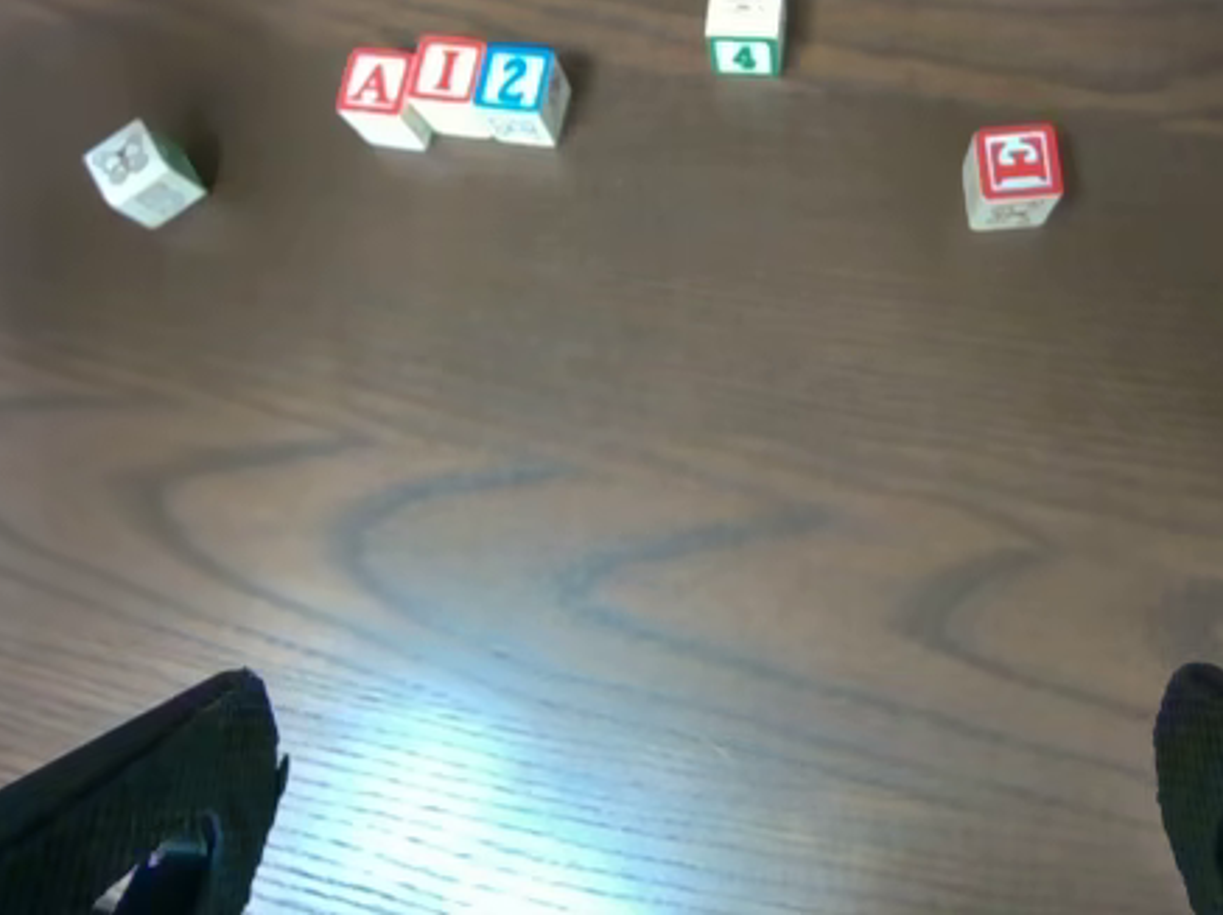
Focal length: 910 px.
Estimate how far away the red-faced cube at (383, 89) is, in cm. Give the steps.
Actual size ≈ 3.9 cm
Opposite edges: (383, 48), (383, 144)
Apparent size = 144 − 48 = 96 px
Distance from the camera = focal length × actual size / apparent size = 910 × 3.9 / 96 = 37.0 cm
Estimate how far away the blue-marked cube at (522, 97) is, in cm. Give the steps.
Actual size ≈ 4.0 cm
Opposite edges: (517, 144), (528, 46)
Apparent size = √((528 − 517)² + (144 − 46)²) = 99 px
Distance from the camera = focal length × actual size / apparent size = 910 × 4.0 / 99 = 36.8 cm
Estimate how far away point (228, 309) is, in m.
0.404
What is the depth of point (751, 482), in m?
0.361
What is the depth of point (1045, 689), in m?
0.334
